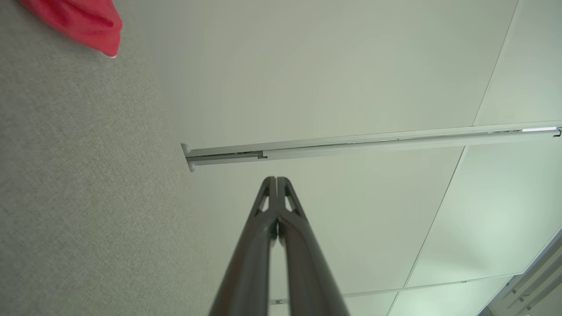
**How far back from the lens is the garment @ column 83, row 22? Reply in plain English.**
About 6.0 inches from the camera.

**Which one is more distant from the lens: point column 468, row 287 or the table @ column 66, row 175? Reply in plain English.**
I think point column 468, row 287.

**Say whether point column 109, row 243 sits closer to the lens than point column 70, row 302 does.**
nope

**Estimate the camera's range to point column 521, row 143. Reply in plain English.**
33.4 inches from the camera.

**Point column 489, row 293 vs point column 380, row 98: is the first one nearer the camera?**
nope

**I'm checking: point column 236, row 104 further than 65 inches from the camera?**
nope

